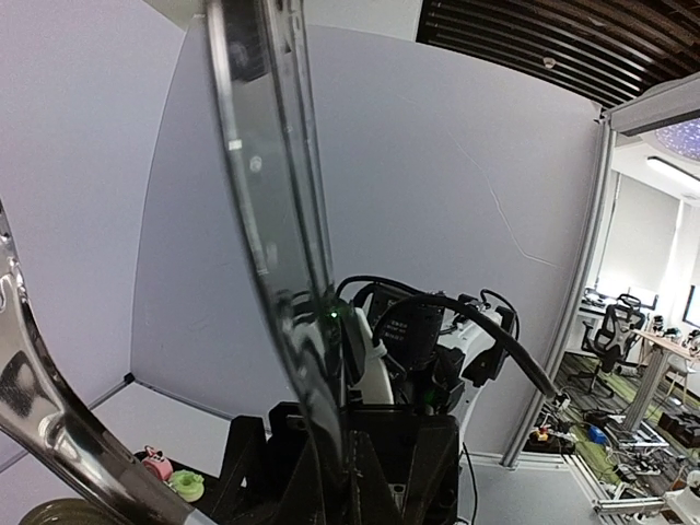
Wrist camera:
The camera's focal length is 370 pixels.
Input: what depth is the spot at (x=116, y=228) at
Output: 73.7 cm.
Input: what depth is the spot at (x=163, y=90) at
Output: 76.6 cm.
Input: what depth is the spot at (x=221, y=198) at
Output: 80.8 cm.
